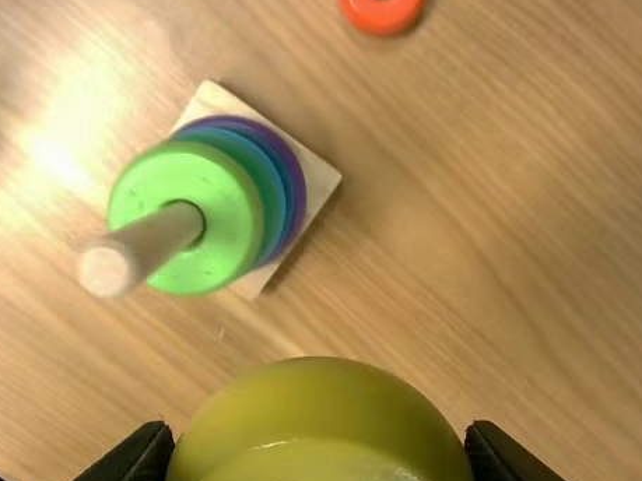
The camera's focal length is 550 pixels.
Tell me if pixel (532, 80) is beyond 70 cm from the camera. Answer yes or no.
No
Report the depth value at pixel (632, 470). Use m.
About 0.336 m.
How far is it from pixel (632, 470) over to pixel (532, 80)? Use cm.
Best guess: 25.0 cm.
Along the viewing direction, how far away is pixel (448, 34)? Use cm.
Estimated at 28.4 cm.
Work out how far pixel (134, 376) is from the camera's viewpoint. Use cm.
Roughly 31.8 cm.
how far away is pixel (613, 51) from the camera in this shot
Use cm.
I'd say 28.7 cm.
